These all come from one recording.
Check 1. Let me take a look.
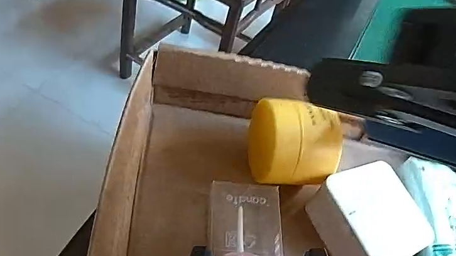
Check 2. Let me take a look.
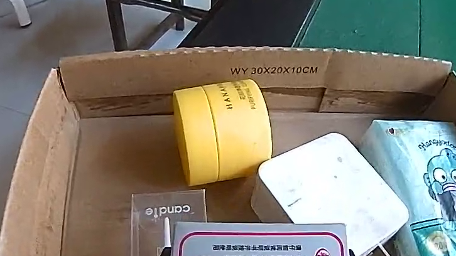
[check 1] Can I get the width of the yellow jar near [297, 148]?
Just about 42 millimeters.
